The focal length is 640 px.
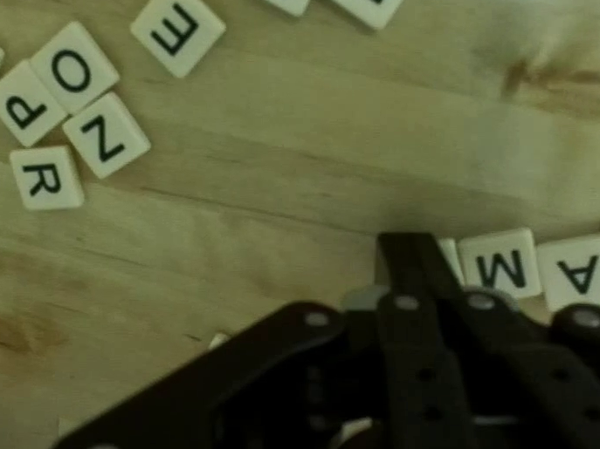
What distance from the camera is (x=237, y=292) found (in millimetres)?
193

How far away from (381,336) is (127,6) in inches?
4.28

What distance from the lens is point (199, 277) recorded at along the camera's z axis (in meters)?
0.194

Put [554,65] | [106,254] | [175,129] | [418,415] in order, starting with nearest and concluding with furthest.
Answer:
[418,415], [554,65], [175,129], [106,254]

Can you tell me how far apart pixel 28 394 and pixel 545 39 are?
0.662 ft

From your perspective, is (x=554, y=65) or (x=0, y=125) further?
(x=0, y=125)

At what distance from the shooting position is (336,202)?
0.575 feet

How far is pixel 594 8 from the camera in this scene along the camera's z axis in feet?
0.473

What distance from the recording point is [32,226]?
198 millimetres

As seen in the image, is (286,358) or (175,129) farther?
(175,129)

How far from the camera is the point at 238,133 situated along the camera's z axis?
173 mm

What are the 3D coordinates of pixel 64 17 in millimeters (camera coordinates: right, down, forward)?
(-63, -56, 169)

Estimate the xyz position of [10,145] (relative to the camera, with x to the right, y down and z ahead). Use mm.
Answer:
(-86, -24, 188)

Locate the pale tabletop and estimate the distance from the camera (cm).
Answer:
(248, 173), 17.7 cm

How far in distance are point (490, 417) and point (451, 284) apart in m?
0.040

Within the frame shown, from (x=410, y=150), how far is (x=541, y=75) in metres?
0.035

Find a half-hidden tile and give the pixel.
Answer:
[450, 259]

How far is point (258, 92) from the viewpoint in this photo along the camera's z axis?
0.167 metres

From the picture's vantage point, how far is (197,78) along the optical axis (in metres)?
0.168
